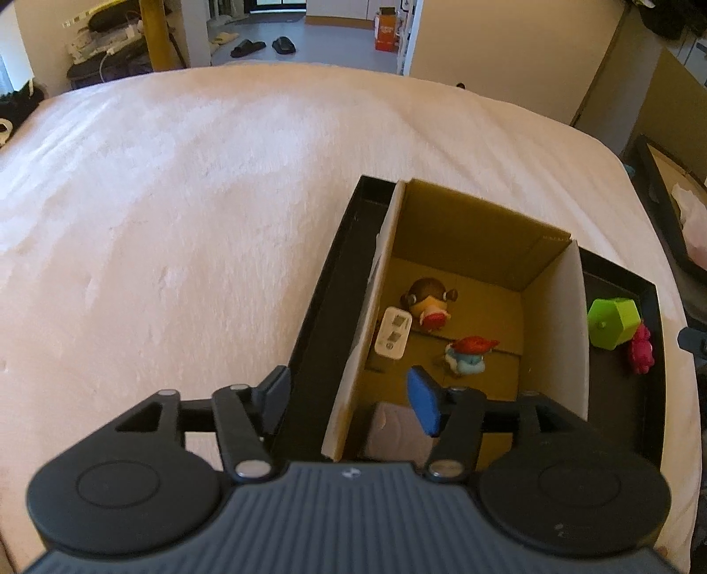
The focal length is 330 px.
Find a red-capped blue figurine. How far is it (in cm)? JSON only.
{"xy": [469, 353], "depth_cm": 22.3}
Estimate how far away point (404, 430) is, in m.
0.19
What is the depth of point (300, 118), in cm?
43.8
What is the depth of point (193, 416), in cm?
8.9
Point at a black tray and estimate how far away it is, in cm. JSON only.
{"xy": [318, 300], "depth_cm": 27.3}
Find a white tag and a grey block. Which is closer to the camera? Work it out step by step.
White tag: at (393, 331), depth ≈ 22.3 cm
Grey block: at (398, 431), depth ≈ 19.2 cm
Depths: 19.2 < 22.3
Closer to the camera: grey block
